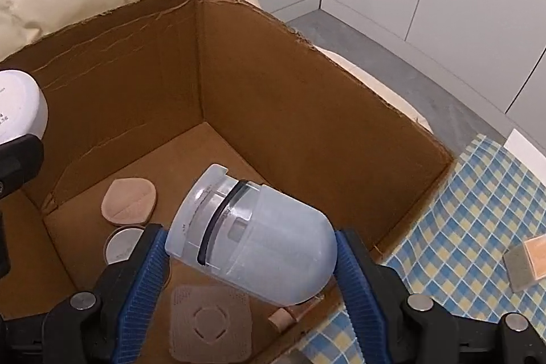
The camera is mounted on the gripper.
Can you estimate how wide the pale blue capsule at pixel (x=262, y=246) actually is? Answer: It's about 35 millimeters across.
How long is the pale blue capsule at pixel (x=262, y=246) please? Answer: I'd guess 55 millimeters.
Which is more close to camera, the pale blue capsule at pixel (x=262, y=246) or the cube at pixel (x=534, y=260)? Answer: The pale blue capsule is in front.
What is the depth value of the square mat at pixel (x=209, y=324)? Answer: It's roughly 326 millimeters from the lens.
